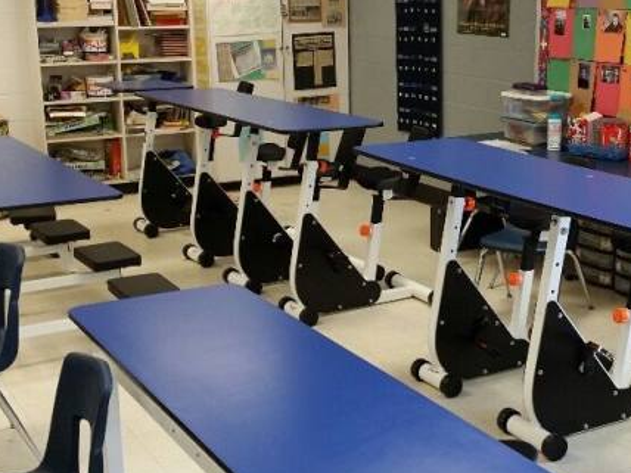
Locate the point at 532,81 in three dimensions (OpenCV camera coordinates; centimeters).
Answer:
(152, -108, 713)

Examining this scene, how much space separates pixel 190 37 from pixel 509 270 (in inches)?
152

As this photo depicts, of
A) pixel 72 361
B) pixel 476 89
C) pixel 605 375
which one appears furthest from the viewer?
pixel 476 89

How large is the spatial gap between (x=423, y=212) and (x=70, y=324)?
138 inches

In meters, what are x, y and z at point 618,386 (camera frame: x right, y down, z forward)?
(1.24, 0.62, 4.16)

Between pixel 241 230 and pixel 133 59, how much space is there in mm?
3122

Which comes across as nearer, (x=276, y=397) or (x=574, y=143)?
(x=276, y=397)

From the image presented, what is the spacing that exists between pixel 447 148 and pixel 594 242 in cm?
148

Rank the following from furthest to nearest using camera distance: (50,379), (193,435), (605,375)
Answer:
1. (50,379)
2. (605,375)
3. (193,435)

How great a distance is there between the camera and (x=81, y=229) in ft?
20.0

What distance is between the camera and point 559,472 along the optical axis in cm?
389

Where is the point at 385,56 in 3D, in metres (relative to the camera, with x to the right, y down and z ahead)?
(0.60, -1.55, 8.87)

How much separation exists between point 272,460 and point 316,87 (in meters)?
7.32

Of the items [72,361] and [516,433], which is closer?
[72,361]

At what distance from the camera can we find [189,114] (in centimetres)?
889

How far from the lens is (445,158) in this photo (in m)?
4.77

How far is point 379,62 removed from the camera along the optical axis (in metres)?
8.97

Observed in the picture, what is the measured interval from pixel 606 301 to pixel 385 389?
3.70 m

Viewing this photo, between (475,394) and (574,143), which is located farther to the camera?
(574,143)

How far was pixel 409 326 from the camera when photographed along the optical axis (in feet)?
18.1

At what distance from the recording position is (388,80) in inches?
349

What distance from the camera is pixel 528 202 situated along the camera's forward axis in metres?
3.87

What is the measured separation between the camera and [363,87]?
927cm
